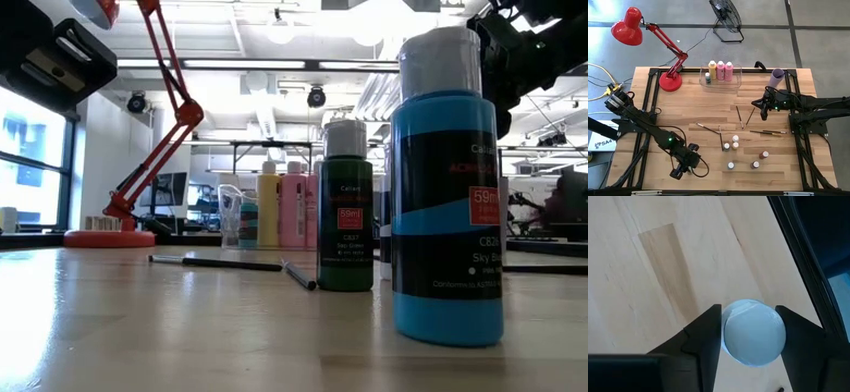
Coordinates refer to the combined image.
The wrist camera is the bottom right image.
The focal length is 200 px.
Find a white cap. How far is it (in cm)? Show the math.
Pixel: (752, 332)
Endpoints: (753, 299), (753, 366)
Size in pixels = 366 − 299 = 67 px
Physical size ≈ 2.9 cm
Depth = focal length × physical size ÷ size in pixels = 200 × 2.9 ÷ 67 = 8.7 cm
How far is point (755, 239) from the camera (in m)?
0.199
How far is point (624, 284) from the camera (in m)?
0.160
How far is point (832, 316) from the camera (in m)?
0.220
